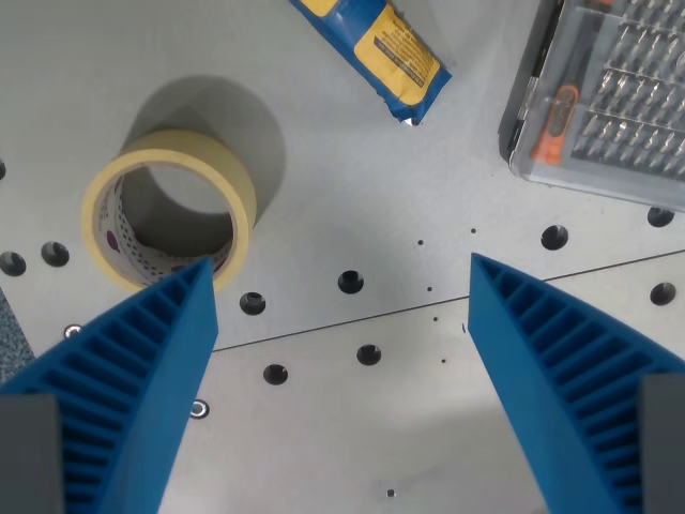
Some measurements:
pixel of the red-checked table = No red-checked table visible.
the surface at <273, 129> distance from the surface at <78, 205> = 137 mm.
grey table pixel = <353, 428>
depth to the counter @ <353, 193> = 420 mm.
